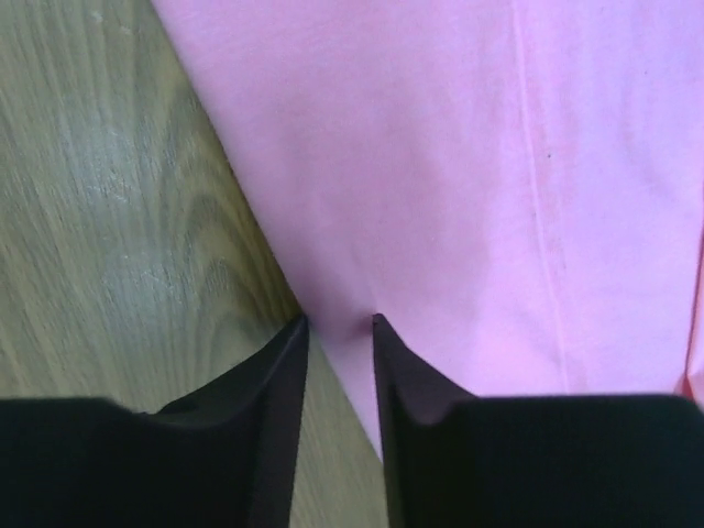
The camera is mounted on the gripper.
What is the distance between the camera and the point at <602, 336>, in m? 0.190
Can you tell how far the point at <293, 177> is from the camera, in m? 0.128
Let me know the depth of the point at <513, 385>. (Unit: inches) 7.4
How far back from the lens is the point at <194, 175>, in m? 0.122
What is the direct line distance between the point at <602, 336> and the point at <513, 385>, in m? 0.046
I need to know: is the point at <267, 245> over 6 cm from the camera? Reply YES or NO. YES
